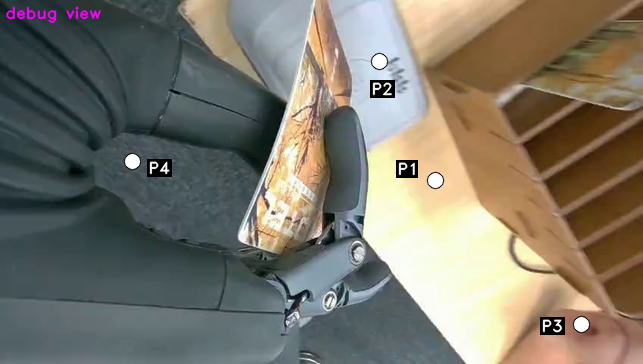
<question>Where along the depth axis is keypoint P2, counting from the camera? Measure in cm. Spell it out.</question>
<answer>Twenty centimetres</answer>
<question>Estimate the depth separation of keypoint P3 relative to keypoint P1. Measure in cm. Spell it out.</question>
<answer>Eight centimetres</answer>
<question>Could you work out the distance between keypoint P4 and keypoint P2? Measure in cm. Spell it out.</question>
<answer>One hundred three centimetres</answer>
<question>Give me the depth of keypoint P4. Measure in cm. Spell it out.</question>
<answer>One hundred two centimetres</answer>
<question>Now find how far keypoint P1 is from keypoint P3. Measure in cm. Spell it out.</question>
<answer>Twenty-seven centimetres</answer>
